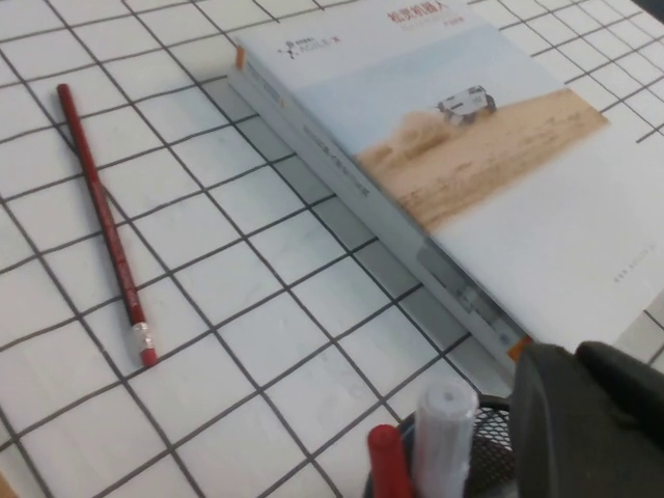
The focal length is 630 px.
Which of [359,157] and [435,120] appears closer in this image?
[359,157]

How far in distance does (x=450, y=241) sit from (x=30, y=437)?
0.726 ft

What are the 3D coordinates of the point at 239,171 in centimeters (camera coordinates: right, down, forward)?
(-5.2, -5.2, 37.7)

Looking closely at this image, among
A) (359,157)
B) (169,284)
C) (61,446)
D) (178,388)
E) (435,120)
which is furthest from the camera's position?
(435,120)

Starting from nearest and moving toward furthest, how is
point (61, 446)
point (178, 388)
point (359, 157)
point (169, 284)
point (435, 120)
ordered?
point (61, 446)
point (178, 388)
point (169, 284)
point (359, 157)
point (435, 120)

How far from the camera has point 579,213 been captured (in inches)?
15.07

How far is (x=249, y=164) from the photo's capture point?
15.07 inches

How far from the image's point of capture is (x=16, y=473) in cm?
24.8

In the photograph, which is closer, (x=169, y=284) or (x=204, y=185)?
(x=169, y=284)

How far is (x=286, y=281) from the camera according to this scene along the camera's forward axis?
0.339 meters

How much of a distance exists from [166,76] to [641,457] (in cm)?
39.2

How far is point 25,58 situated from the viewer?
15.14 inches

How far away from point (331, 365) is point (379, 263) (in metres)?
0.076

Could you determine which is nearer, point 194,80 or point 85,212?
point 85,212

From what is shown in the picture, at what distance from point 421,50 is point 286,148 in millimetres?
129

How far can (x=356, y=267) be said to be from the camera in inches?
14.07

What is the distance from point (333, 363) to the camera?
1.037 ft

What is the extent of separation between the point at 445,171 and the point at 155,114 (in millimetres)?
180

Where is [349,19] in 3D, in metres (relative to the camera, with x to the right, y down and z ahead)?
(0.016, -0.167, 0.442)

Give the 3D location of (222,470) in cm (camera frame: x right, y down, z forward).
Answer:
(-4.4, 9.1, 27.1)

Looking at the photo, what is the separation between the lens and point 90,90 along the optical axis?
383 mm

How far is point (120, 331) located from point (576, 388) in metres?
0.244

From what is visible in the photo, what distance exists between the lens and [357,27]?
0.439 m
